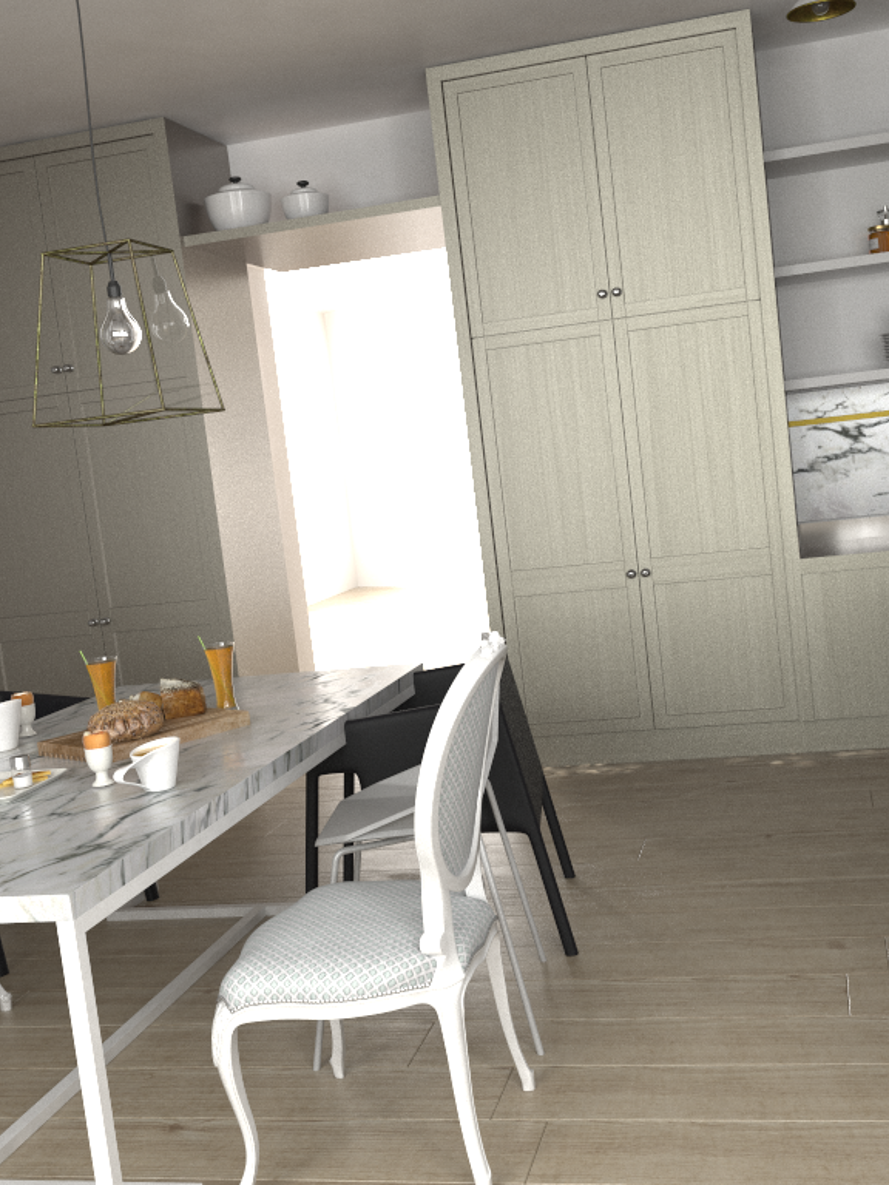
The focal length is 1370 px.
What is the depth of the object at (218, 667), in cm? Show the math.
Endpoints: (219, 640), (223, 708)
Actual span ≈ 15.3 cm
Apparent span = √((223 − 219)² + (708 − 640)²) = 68 px
Distance = focal length × actual span ÷ apparent span = 1370 × 15.3 ÷ 68 = 308.2 cm
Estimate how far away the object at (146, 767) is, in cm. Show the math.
Endpoints: (112, 775), (177, 775)
Actual span ≈ 11.3 cm
Apparent span = 177 − 112 = 65 px
Distance = focal length × actual span ÷ apparent span = 1370 × 11.3 ÷ 65 = 238.2 cm
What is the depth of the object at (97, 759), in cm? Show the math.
Endpoints: (95, 731), (103, 787)
Actual span ≈ 10.4 cm
Apparent span = √((103 − 95)² + (787 − 731)²) = 57 px
Distance = focal length × actual span ÷ apparent span = 1370 × 10.4 ÷ 57 = 250.0 cm
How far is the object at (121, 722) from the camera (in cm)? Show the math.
Endpoints: (86, 729), (163, 713)
Actual span ≈ 16.3 cm
Apparent span = √((163 − 86)² + (729 − 713)²) = 79 px
Distance = focal length × actual span ÷ apparent span = 1370 × 16.3 ÷ 79 = 282.7 cm
